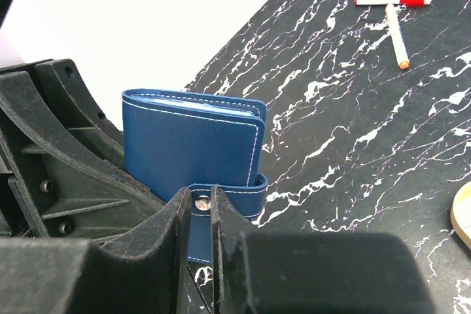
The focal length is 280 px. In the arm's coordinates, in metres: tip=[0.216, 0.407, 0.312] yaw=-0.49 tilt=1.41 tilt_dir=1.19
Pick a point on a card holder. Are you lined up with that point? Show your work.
Card holder: at (193, 132)
Where the gripper would land if it went straight down: (328, 264)
Error right in the image ~ 0.011 m, ignoring height (the point only appears left of the landing spot because of the viewpoint)
Error up in the image ~ 0.023 m
Image right, in the arm's axes = (cos(yaw), sin(yaw)) = (cos(-0.49), sin(-0.49)) = (0.882, -0.471)
Image up, in the arm's axes = (-sin(yaw), cos(yaw)) = (0.471, 0.882)
Move = error right * image right + error up * image up = 0.011 * (0.882, -0.471) + 0.023 * (0.471, 0.882) = (0.021, 0.015) m
New position = tip + move = (0.216, 0.407) + (0.021, 0.015) = (0.237, 0.422) m
Length of the move = sqrt(0.021**2 + 0.015**2) = 0.026 m
Lined up (within 0.02 m)? 0.026 >= 0.02, so no
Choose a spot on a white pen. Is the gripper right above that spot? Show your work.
White pen: at (403, 62)
Where the gripper would land if it went straight down: (328, 264)
Error right in the image ~ 0.160 m
Error up in the image ~ 0.259 m
Image right, in the arm's axes = (cos(yaw), sin(yaw)) = (cos(-0.49), sin(-0.49)) = (0.882, -0.471)
Image up, in the arm's axes = (-sin(yaw), cos(yaw)) = (0.471, 0.882)
Move = error right * image right + error up * image up = 0.160 * (0.882, -0.471) + 0.259 * (0.471, 0.882) = (0.263, 0.153) m
New position = tip + move = (0.216, 0.407) + (0.263, 0.153) = (0.479, 0.560) m
Length of the move = sqrt(0.263**2 + 0.153**2) = 0.304 m
Lined up (within 0.02 m)? 0.304 >= 0.02, so no
